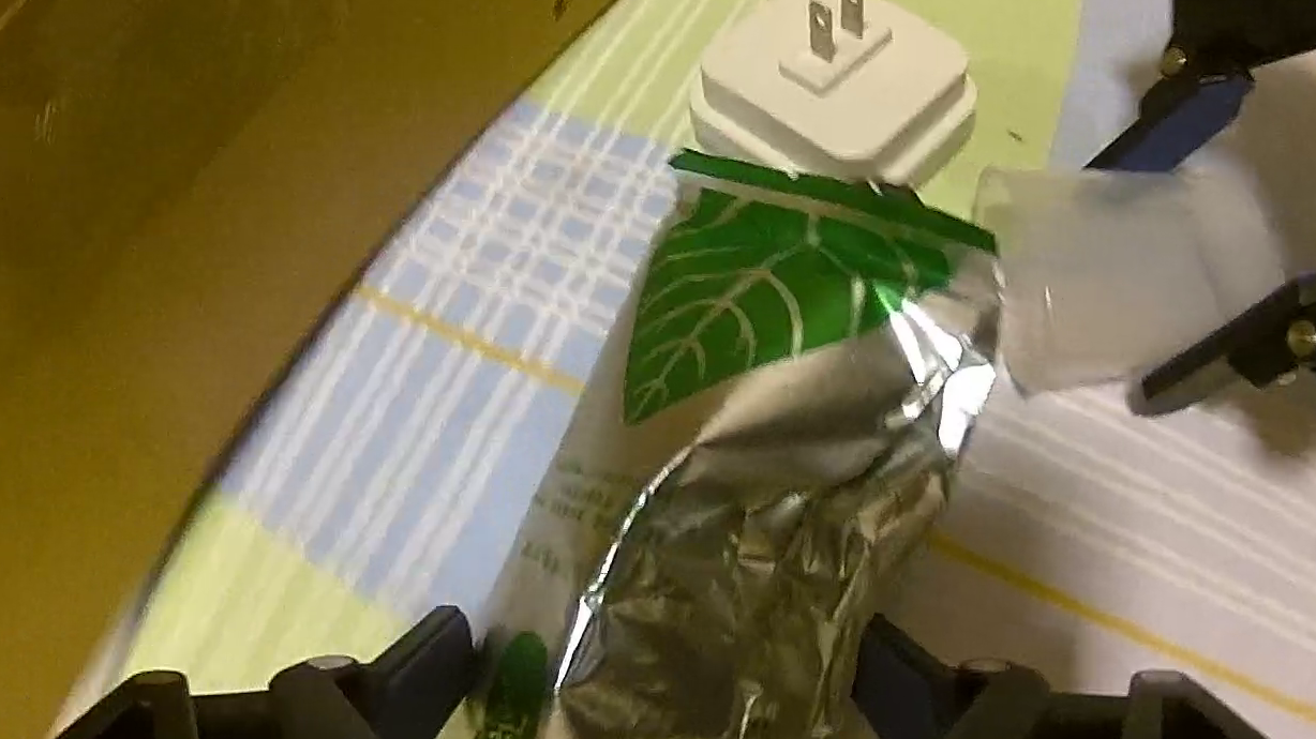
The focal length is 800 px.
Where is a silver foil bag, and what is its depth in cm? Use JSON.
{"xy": [794, 376], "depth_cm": 13.1}
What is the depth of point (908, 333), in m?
0.133
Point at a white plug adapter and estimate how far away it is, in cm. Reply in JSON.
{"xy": [860, 90], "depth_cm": 17.8}
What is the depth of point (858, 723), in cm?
15.8
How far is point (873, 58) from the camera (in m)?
0.181
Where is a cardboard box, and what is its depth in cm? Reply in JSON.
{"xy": [163, 57], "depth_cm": 11.6}
